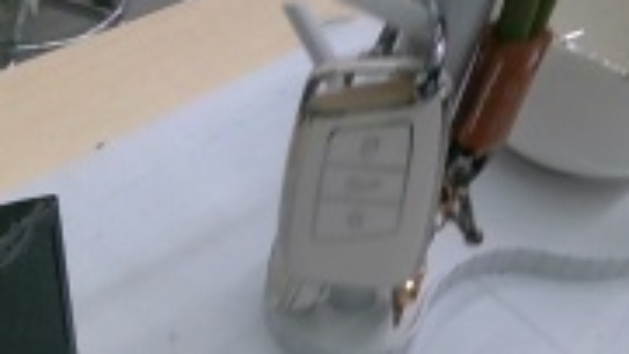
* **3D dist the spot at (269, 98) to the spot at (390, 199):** 6.9 in
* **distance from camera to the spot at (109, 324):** 10.3 in
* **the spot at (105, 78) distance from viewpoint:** 14.8 in
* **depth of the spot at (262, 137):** 13.3 in
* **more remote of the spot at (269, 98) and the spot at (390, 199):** the spot at (269, 98)
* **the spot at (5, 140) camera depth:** 13.3 in
